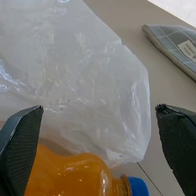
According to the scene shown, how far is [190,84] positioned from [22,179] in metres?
0.28

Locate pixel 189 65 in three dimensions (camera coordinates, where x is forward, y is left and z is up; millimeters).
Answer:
(285, -155, 56)

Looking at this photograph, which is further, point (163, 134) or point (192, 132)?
point (163, 134)

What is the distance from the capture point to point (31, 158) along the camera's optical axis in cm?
7.9

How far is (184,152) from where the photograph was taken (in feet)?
0.24

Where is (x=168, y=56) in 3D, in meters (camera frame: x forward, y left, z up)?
(0.307, -0.130, 0.076)

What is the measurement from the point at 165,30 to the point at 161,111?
0.30 m

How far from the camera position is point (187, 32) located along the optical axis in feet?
1.15

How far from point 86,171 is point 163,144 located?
5.2 centimetres

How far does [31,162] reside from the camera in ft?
0.26

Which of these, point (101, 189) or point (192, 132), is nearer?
point (192, 132)

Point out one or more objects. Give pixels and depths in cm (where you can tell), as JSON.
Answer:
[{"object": "bottle", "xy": [69, 176], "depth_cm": 10.6}, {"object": "bag", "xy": [57, 69]}]

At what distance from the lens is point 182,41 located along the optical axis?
12.84 inches

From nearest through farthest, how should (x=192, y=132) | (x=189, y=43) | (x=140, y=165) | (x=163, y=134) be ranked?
(x=192, y=132), (x=163, y=134), (x=140, y=165), (x=189, y=43)

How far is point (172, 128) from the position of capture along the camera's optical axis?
0.09 meters

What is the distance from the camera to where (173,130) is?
0.08 meters

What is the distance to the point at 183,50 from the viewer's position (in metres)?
0.31
